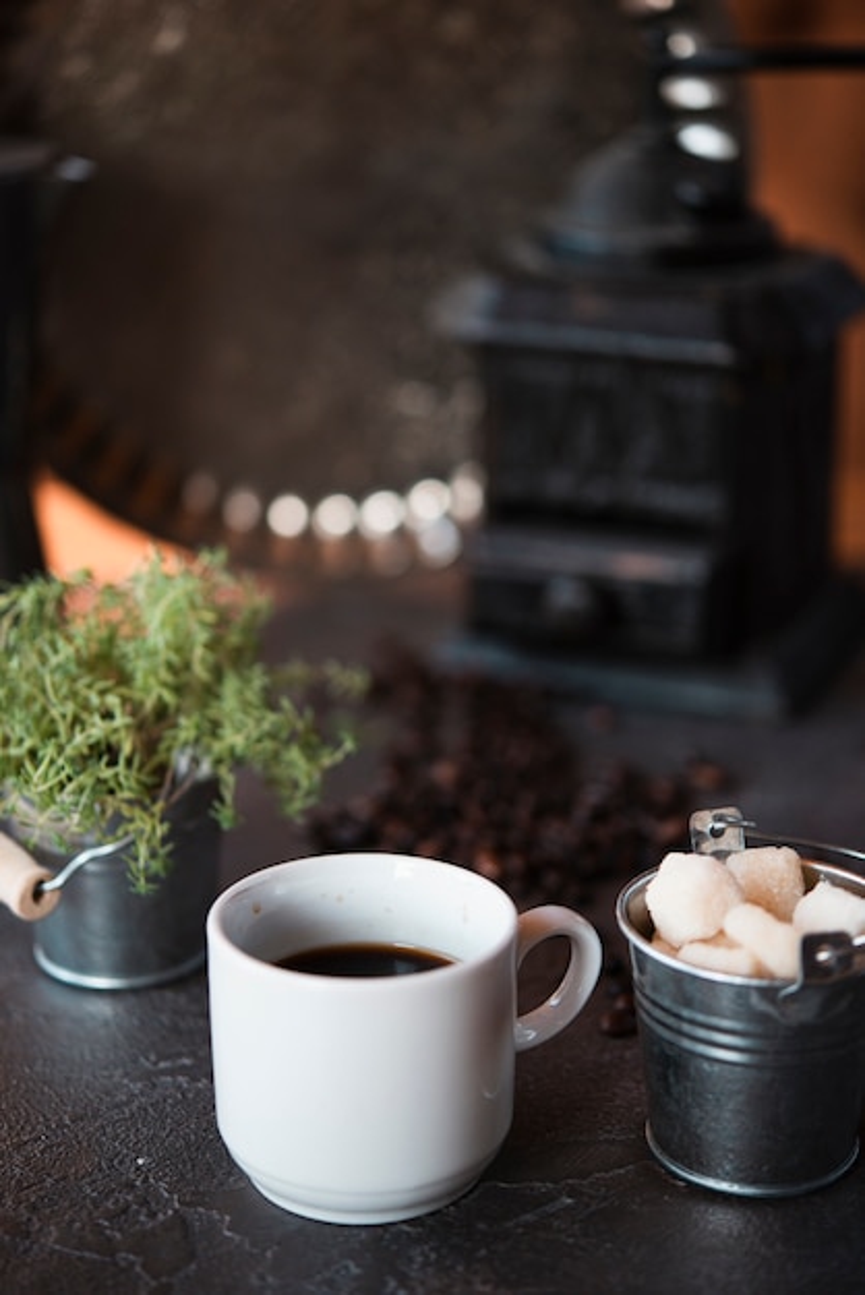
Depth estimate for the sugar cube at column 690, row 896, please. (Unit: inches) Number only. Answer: 25.3
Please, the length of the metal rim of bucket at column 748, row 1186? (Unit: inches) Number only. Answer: 1.7
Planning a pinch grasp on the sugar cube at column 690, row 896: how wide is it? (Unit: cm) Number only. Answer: 2.1
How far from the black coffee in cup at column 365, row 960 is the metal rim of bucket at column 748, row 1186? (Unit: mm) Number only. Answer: 103
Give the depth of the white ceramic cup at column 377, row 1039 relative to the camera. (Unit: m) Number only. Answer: 0.627
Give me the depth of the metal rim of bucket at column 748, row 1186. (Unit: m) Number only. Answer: 0.661
